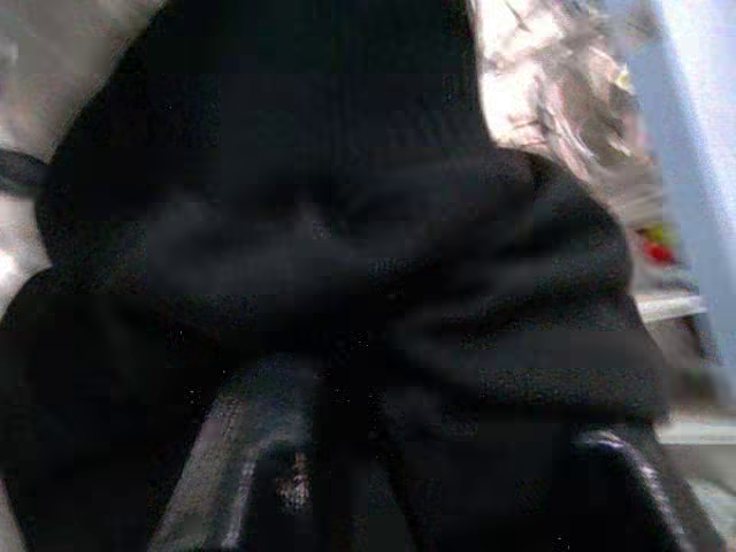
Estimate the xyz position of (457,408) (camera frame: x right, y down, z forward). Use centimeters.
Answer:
(1.3, 2.0, 6.7)

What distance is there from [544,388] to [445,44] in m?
0.05

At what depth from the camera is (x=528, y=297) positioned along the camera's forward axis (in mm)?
68

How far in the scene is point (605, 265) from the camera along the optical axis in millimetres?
73

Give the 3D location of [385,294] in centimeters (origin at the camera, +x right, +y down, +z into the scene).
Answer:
(0.2, 0.3, 6.7)

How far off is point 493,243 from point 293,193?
0.03 meters

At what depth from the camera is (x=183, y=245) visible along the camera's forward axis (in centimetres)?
7.2

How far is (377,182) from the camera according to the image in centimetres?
6.9

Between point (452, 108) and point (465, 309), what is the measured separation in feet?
0.10

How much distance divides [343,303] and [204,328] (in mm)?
22

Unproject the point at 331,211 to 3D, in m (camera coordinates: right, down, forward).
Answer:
(-0.006, -0.009, 0.070)

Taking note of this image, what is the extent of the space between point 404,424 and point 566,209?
4.1cm

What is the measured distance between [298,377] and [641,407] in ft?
0.15

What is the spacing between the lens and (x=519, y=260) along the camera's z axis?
0.221 feet

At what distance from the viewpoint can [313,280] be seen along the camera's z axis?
0.07 metres

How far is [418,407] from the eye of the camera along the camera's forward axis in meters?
0.07

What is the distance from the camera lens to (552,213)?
2.76 inches

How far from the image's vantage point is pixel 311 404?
0.06m
